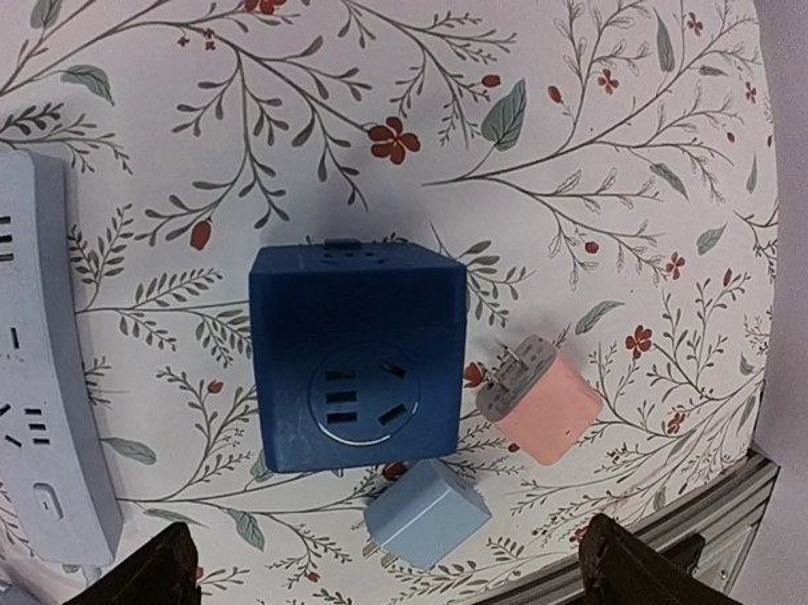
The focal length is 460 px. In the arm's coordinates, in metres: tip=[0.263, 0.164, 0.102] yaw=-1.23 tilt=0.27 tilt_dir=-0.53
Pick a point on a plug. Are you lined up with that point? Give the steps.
Plug: pixel (430, 512)
Going straight down, the gripper lands at: (361, 467)
Error right in the picture ≈ 0.033 m
Error up in the picture ≈ -0.052 m
Picture right, in the arm's axes = (cos(yaw), sin(yaw)) = (cos(-1.23), sin(-1.23)) = (0.334, -0.942)
Picture up, in the arm's axes = (-sin(yaw), cos(yaw)) = (0.942, 0.334)
Move = error right * picture right + error up * picture up = 0.033 * (0.334, -0.942) + (-0.052) * (0.942, 0.334) = (-0.038, -0.048) m
Target = tip + move = (0.263, 0.164) + (-0.038, -0.048) = (0.225, 0.116) m
Length of the move = sqrt((-0.038)^2 + (-0.048)^2) = 0.061 m
Lined up (within 0.02 m)? 0.061 >= 0.02, so no
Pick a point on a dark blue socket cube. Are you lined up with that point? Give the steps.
Dark blue socket cube: pixel (359, 325)
Going straight down, the gripper lands at: (361, 467)
Error right in the picture ≈ 0.001 m
Error up in the picture ≈ 0.043 m
Picture right, in the arm's axes = (cos(yaw), sin(yaw)) = (cos(-1.23), sin(-1.23)) = (0.334, -0.942)
Picture up, in the arm's axes = (-sin(yaw), cos(yaw)) = (0.942, 0.334)
Move = error right * picture right + error up * picture up = 0.001 * (0.334, -0.942) + 0.043 * (0.942, 0.334) = (0.041, 0.013) m
Target = tip + move = (0.263, 0.164) + (0.041, 0.013) = (0.304, 0.177) m
Length of the move = sqrt(0.041^2 + 0.013^2) = 0.043 m
Lined up (within 0.02 m)? 0.043 >= 0.02, so no
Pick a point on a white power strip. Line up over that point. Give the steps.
White power strip: pixel (12, 276)
Going straight down, the gripper lands at: (361, 467)
Error right in the picture ≈ -0.114 m
Error up in the picture ≈ 0.061 m
Picture right, in the arm's axes = (cos(yaw), sin(yaw)) = (cos(-1.23), sin(-1.23)) = (0.334, -0.942)
Picture up, in the arm's axes = (-sin(yaw), cos(yaw)) = (0.942, 0.334)
Move = error right * picture right + error up * picture up = -0.114 * (0.334, -0.942) + 0.061 * (0.942, 0.334) = (0.019, 0.128) m
Target = tip + move = (0.263, 0.164) + (0.019, 0.128) = (0.282, 0.292) m
Length of the move = sqrt(0.019^2 + 0.128^2) = 0.129 m
Lined up to begin with (within 0.02 m)? 0.129 >= 0.02, so no
